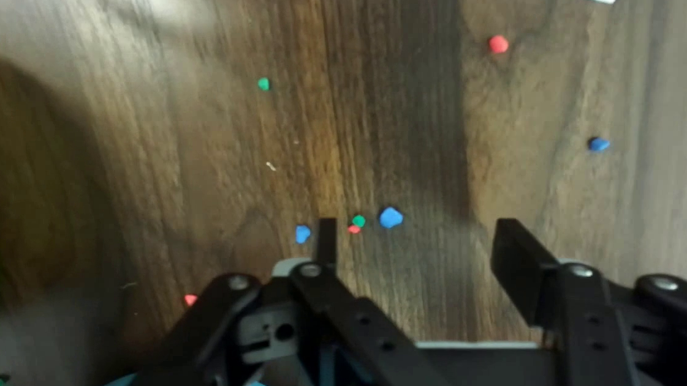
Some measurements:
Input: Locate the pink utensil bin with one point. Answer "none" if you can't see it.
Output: none
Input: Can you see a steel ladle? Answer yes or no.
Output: No
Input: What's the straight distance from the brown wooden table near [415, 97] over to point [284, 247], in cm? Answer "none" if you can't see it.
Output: 7.9
